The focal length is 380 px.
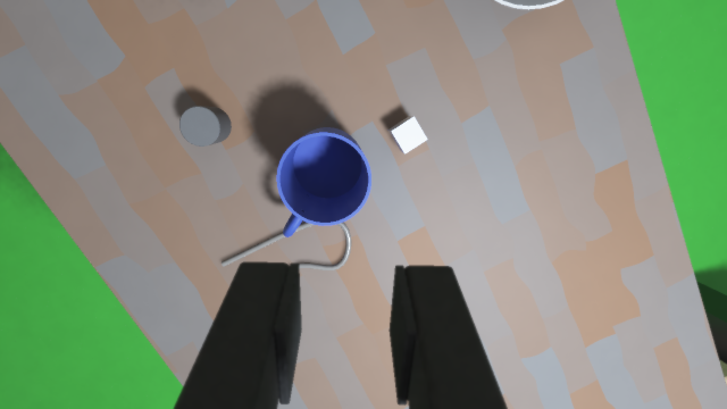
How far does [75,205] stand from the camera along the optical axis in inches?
17.53

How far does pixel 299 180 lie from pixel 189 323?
9.36 inches

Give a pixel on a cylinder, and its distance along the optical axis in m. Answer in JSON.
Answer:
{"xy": [205, 125], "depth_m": 0.390}

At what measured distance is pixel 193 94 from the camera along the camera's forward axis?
16.72 inches

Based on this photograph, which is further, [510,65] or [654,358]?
[654,358]

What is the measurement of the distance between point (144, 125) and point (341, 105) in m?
0.222

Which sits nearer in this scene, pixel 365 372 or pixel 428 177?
pixel 428 177

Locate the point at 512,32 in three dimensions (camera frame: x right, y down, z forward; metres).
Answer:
(0.169, -0.194, 0.430)

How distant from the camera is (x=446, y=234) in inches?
19.03

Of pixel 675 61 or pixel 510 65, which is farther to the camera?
pixel 675 61

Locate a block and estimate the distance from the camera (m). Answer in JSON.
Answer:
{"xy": [407, 134], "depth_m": 0.421}

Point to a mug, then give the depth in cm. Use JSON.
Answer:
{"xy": [323, 178], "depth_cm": 45.2}

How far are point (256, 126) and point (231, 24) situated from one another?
0.110 meters

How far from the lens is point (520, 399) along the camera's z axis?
55.1cm

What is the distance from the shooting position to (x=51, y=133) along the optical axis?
425 millimetres

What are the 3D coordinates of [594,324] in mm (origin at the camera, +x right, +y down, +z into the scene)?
(321, 166, 529)

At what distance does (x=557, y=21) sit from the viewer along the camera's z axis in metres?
0.430

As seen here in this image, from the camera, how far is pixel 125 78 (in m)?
0.416

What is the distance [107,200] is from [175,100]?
0.476 feet

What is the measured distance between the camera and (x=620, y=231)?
19.58 inches
